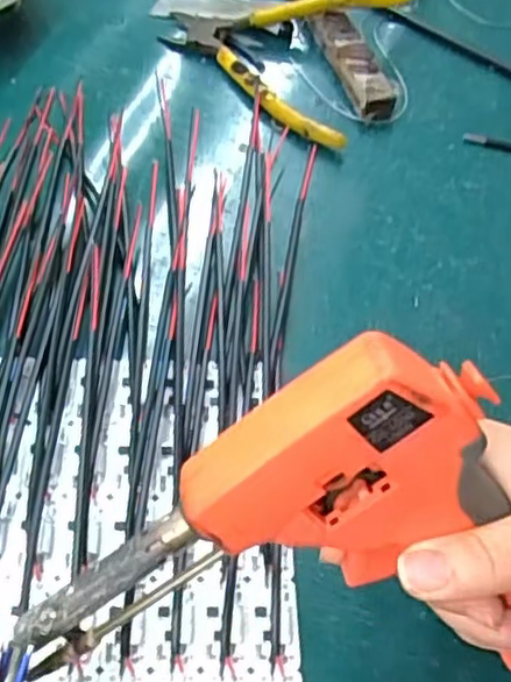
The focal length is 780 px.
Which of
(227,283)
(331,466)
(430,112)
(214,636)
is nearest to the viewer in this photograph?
(331,466)

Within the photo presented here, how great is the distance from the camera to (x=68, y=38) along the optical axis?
0.487 m

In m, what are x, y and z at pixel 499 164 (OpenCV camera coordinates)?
(0.148, -0.108, 0.479)

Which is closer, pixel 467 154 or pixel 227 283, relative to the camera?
pixel 227 283

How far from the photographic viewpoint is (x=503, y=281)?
43.5cm

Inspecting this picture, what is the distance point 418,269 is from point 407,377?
21.8cm

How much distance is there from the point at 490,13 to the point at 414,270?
0.802 feet

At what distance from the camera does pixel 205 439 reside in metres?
0.365

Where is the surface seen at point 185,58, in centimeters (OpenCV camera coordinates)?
(-4.5, -18.4, 49.5)

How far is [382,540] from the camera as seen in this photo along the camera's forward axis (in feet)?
0.846

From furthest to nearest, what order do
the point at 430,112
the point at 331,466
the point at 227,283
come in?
the point at 430,112 → the point at 227,283 → the point at 331,466

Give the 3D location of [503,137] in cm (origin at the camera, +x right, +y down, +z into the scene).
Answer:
(15.4, -12.8, 49.1)

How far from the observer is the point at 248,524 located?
24.4 cm

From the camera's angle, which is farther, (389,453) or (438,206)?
(438,206)

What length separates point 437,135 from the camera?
0.489 m

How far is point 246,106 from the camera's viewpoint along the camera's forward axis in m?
0.483

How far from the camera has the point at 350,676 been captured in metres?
0.320

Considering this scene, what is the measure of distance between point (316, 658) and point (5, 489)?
0.487 ft

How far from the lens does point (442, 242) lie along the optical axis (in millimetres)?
444

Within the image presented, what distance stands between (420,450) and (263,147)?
27.7 centimetres

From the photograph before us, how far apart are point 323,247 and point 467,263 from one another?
0.082 meters

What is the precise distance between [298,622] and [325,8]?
38.1 centimetres
